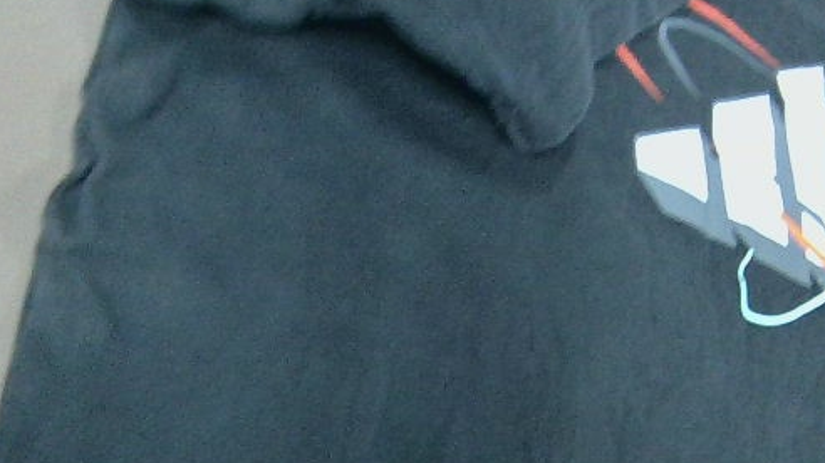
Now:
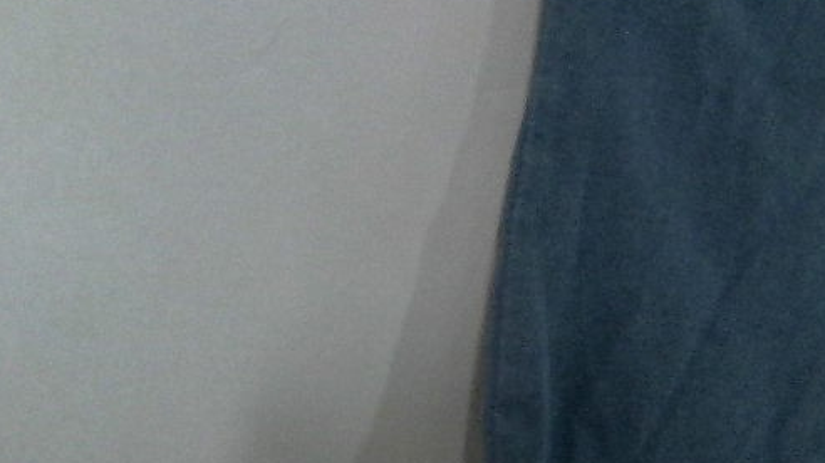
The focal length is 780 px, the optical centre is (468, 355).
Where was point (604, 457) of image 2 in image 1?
out of view
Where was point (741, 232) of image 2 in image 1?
out of view
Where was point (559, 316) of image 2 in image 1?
out of view
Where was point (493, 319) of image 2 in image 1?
out of view
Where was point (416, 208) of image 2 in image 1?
out of view
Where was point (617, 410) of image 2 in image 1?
out of view
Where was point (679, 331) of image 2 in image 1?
out of view
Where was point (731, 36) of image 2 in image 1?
out of view
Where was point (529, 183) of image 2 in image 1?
out of view
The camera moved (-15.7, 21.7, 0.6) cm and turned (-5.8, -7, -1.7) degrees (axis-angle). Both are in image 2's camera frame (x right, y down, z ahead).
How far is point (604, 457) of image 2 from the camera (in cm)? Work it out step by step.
In image 1: out of view, so can't triangulate
Depth ≈ 17.9 cm
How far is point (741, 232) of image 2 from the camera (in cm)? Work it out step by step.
In image 1: out of view, so can't triangulate
Depth ≈ 18.9 cm
